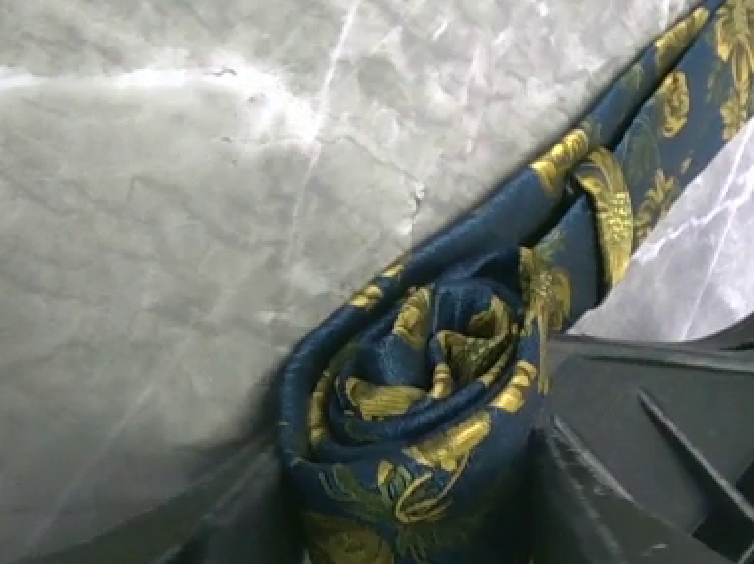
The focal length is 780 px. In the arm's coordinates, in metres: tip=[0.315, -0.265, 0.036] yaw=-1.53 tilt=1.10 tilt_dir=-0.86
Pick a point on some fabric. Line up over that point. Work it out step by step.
Fabric: at (414, 390)
Where the gripper would land: (332, 415)
Gap right in the image: about -0.007 m (as if seen from straight overhead; perspective puts the point's pixel right of the landing spot)
Gap up in the image: about 0.013 m
Image right, in the arm's axes = (cos(yaw), sin(yaw)) = (cos(-1.53), sin(-1.53)) = (0.041, -0.999)
Image up, in the arm's axes = (-sin(yaw), cos(yaw)) = (0.999, 0.041)
Move = gap right * image right + gap up * image up = -0.007 * (0.041, -0.999) + 0.013 * (0.999, 0.041) = (0.013, 0.008) m
New position = tip + move = (0.315, -0.265) + (0.013, 0.008) = (0.328, -0.257) m
Length of the move = sqrt(0.013^2 + 0.008^2) = 0.015 m
Lined up before the move (within 0.02 m)? 0.015 < 0.02, so yes
